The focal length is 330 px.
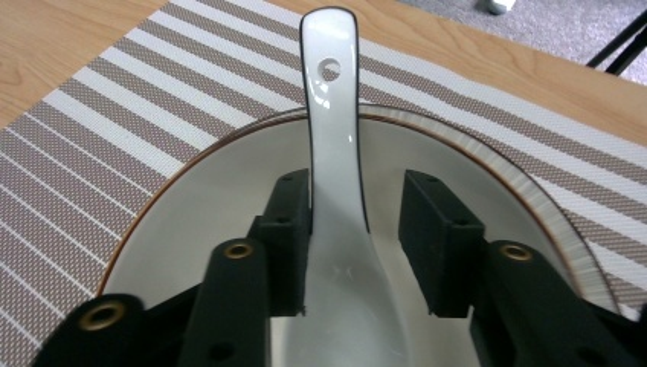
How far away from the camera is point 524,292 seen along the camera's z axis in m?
0.056

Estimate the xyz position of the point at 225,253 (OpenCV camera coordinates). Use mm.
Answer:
(-20, 14, 68)

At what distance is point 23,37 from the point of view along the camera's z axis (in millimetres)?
235

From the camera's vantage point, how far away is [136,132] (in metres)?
0.193

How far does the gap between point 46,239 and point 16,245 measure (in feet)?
0.047

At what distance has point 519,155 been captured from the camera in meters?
0.181

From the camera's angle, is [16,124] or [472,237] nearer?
[472,237]

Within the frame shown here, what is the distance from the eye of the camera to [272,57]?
0.221 metres

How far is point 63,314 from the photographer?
147 mm

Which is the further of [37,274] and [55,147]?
[55,147]

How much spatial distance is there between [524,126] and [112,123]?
0.794ft

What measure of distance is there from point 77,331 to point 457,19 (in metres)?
1.362

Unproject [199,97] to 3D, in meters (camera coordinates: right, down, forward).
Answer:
(-0.077, -0.053, 0.206)

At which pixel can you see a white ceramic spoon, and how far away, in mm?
[331, 138], 107 mm

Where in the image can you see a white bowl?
(189, 190)

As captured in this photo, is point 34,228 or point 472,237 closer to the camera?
point 472,237

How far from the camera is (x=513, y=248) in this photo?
70 mm

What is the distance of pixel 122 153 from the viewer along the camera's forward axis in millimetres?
187

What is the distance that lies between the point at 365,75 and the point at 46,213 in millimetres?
194
